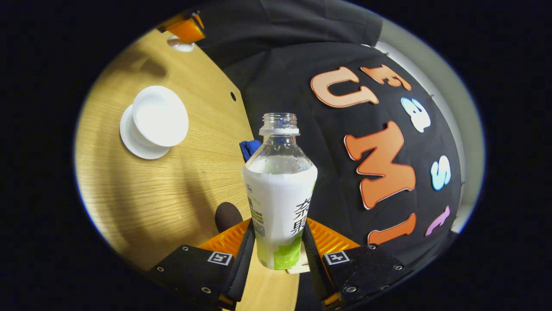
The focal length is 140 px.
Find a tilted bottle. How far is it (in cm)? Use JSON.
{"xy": [279, 190], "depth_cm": 8.4}
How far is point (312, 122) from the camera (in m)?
0.540
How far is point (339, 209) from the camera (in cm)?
46.3
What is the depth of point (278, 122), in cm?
9.4
